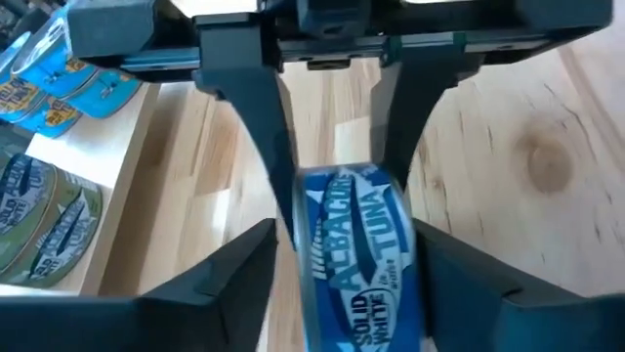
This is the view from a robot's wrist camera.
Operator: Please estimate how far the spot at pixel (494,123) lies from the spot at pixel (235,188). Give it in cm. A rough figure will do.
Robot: 17 centimeters
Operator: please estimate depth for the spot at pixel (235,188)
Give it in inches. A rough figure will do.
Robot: 9 inches
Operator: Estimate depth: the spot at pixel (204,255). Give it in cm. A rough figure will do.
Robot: 22 centimeters
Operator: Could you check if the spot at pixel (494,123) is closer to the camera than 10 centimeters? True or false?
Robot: False
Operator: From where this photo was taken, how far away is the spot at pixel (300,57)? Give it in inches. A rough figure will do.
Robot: 5 inches
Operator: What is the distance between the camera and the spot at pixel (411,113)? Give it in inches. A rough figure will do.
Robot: 4 inches
